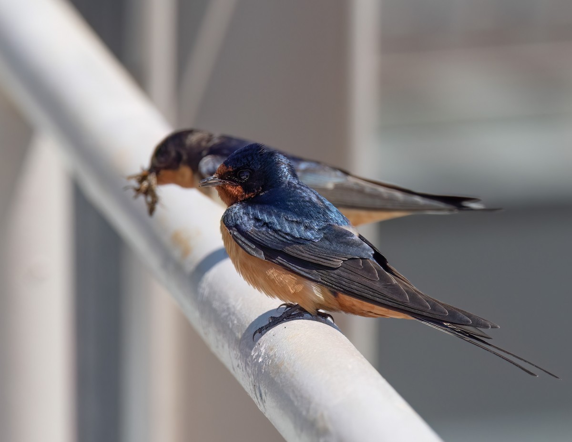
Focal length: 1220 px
Q1. how far away is the barn swallow @ x=317, y=175 from the camera in this shot
Answer in cm. Round it.
A1. 49 cm

Q2. does the spot at pixel x=198, y=237 exceed 60 cm in distance from the camera
A2. no

Q3. What distance is the spot at pixel x=91, y=121 from the camera at (cm)? Round it.
A3. 52 cm

